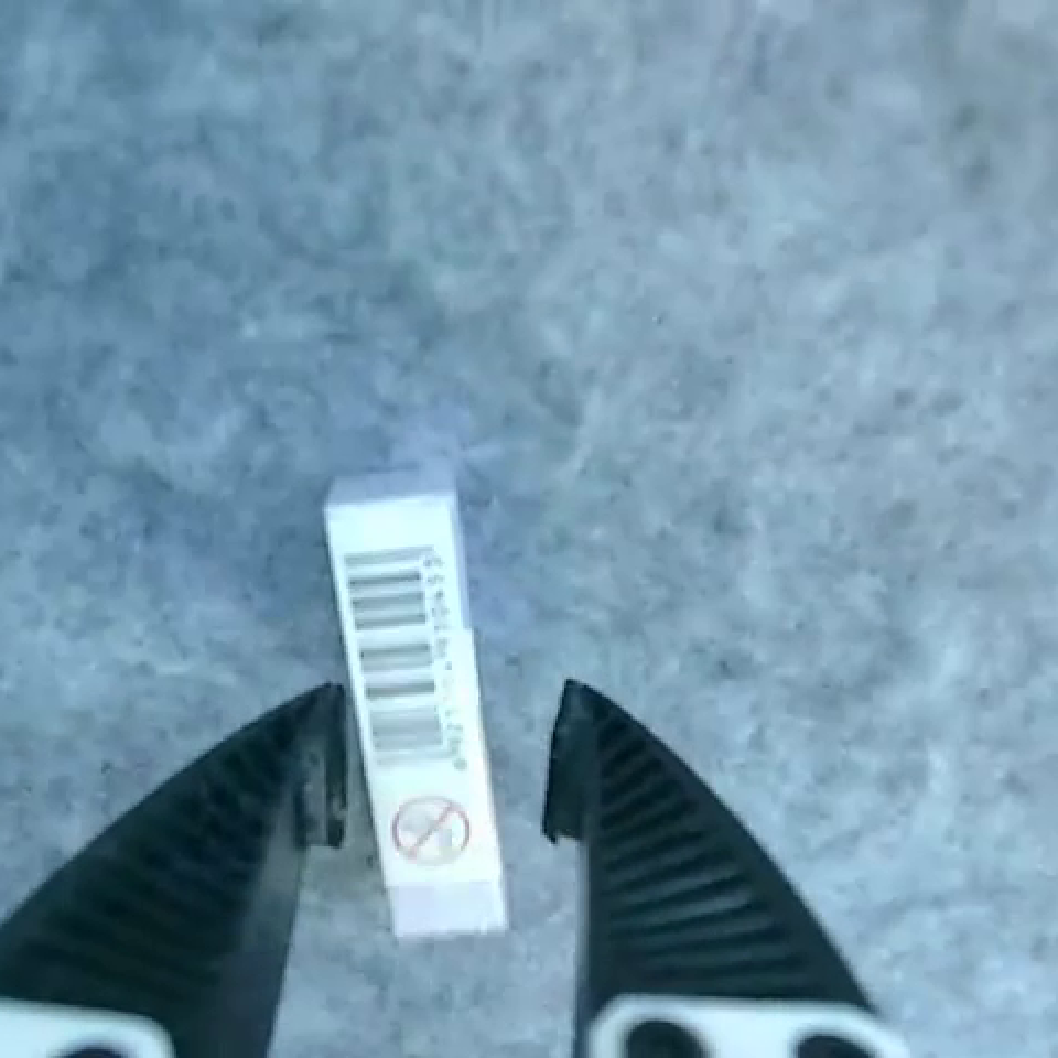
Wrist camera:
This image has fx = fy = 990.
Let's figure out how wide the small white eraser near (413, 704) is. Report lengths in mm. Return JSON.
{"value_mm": 16}

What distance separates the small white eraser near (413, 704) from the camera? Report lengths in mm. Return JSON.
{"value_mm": 125}

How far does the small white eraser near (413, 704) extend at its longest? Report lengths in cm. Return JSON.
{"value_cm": 6.3}

